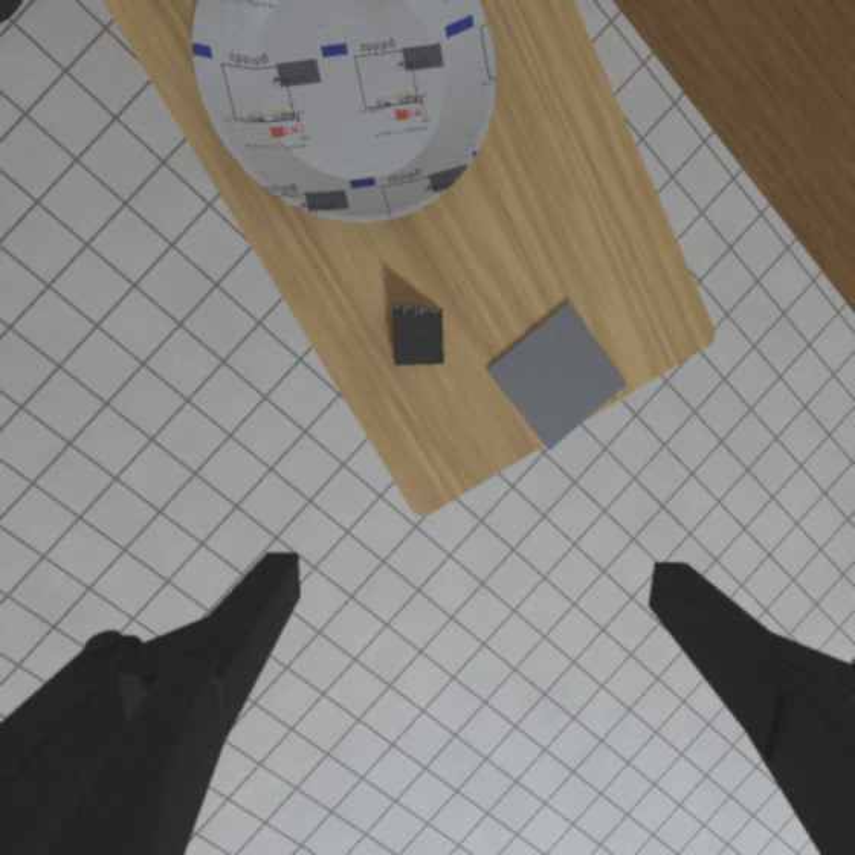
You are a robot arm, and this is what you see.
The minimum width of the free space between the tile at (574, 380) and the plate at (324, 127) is 13 centimetres.
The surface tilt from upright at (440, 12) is 66°.
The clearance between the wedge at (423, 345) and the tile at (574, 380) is 4 centimetres.
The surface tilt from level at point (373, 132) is 0°.
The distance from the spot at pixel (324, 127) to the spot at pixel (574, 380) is 28 centimetres.
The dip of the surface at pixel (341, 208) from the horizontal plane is 26°.
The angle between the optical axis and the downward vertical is 10°.
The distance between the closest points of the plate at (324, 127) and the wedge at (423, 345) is 6 centimetres.
